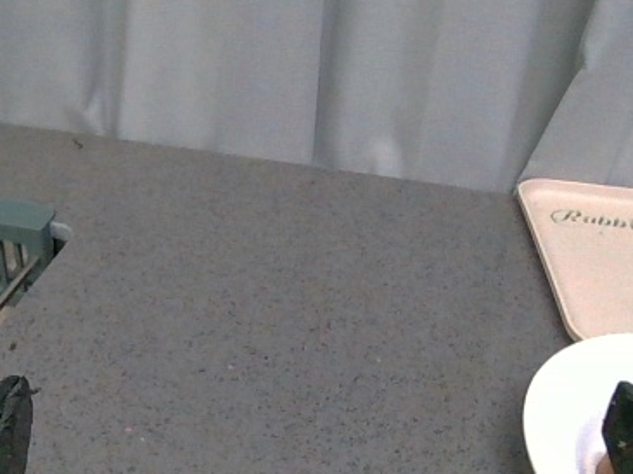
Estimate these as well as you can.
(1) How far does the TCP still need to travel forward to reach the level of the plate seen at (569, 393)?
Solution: about 23.3 centimeters
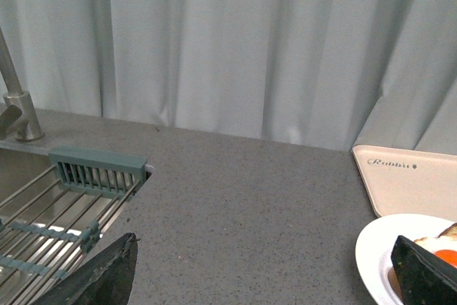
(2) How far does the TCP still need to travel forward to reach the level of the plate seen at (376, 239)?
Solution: about 23.5 centimeters
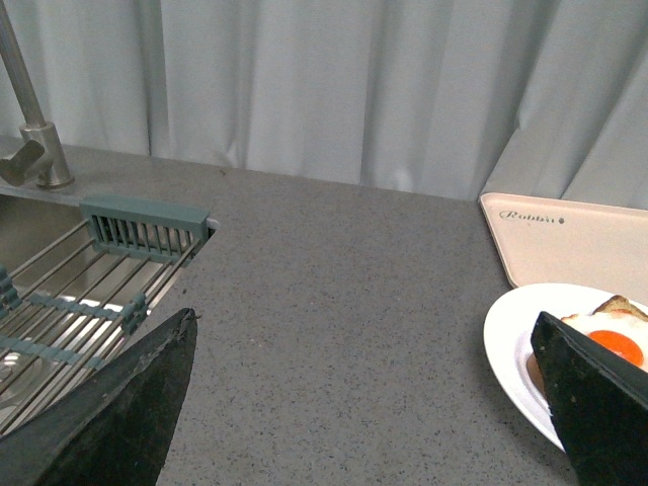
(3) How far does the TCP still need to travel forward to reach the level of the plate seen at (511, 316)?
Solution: about 23.6 centimeters
